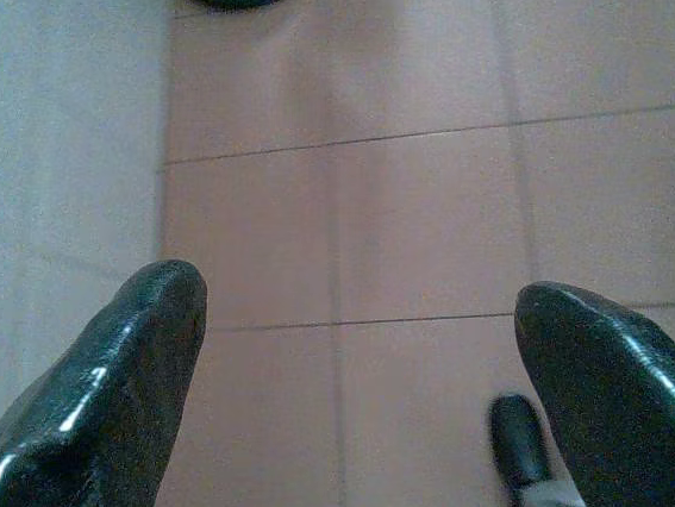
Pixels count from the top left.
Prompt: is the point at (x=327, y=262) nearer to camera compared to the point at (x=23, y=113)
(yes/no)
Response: no

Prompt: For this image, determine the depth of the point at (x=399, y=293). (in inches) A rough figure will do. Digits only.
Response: 29

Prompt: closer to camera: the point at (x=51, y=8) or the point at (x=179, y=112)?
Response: point at (x=51, y=8)

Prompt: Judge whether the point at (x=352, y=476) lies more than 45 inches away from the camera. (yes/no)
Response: no

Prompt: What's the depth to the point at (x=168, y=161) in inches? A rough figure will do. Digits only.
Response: 34

